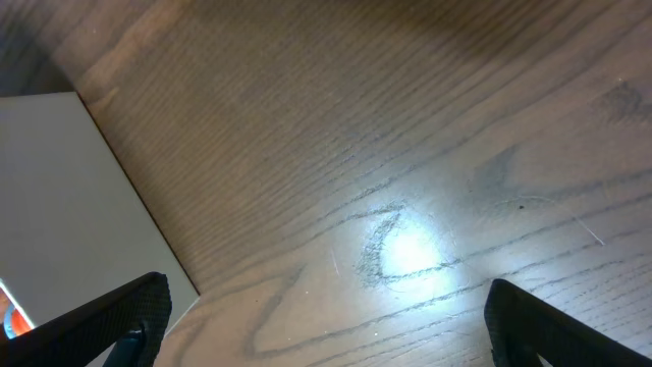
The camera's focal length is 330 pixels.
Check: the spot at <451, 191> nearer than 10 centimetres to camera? No.
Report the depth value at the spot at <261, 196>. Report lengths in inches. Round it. ~9 inches.
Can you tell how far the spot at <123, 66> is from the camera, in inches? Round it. ~9 inches.
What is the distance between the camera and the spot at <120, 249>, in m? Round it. ~0.23 metres.
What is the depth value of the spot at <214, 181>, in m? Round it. ~0.24 metres.
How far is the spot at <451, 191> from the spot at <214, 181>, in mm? ~161 millimetres.
